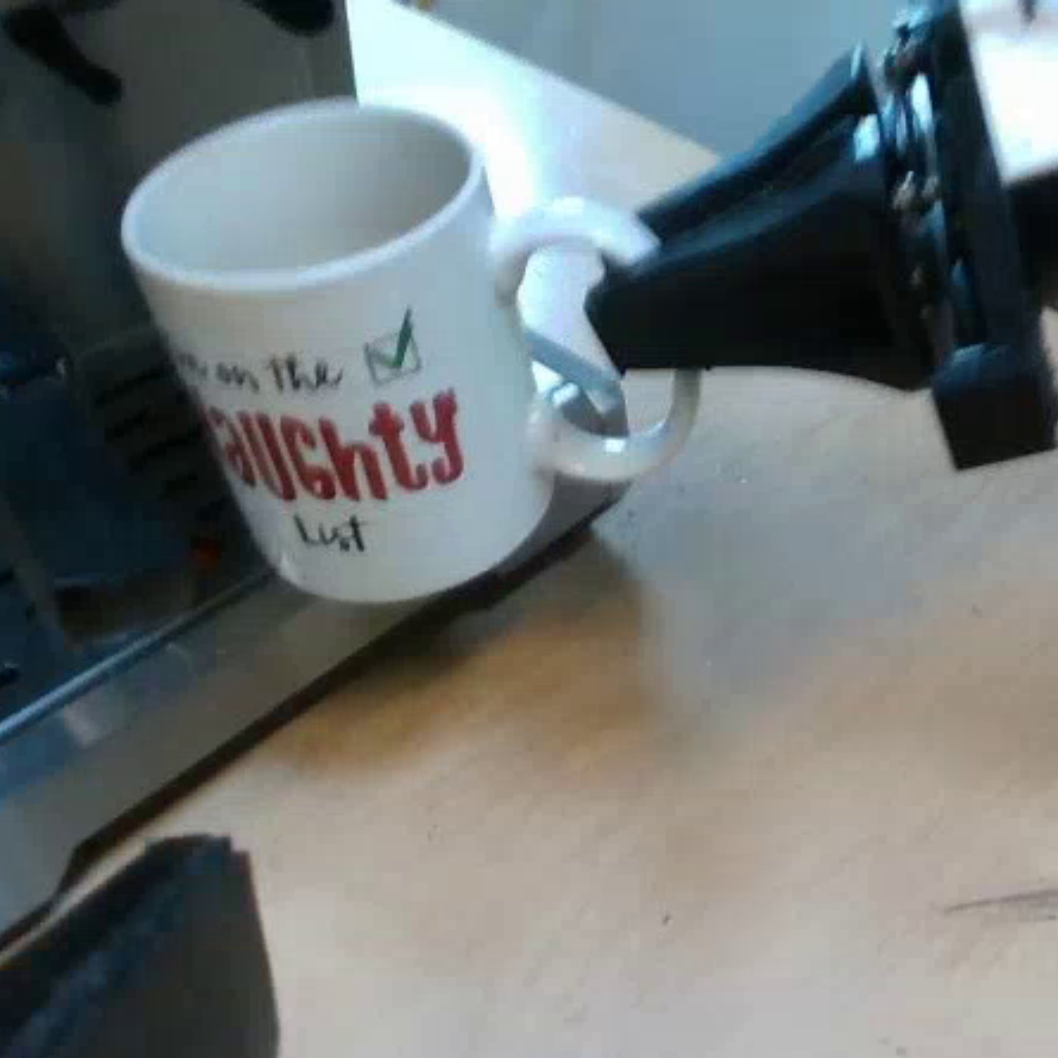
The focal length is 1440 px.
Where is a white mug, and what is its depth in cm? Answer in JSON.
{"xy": [334, 357], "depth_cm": 30.0}
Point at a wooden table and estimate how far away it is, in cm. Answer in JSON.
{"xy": [876, 714], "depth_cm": 47.3}
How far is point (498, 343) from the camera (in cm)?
32.7
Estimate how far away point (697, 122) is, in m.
1.46
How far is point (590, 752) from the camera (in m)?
0.44
